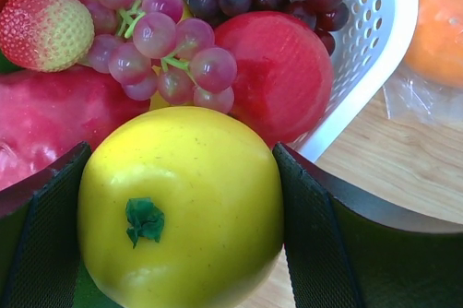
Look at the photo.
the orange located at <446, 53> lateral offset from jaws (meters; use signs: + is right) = 0.155
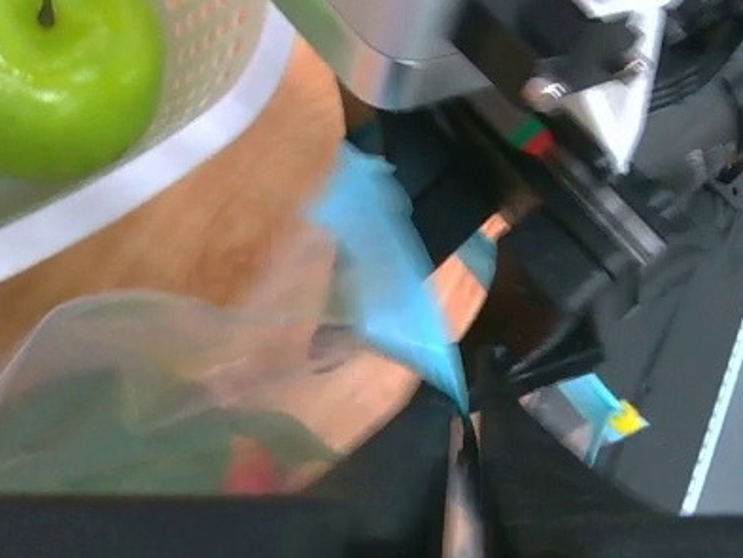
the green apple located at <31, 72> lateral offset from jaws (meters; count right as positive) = -0.129
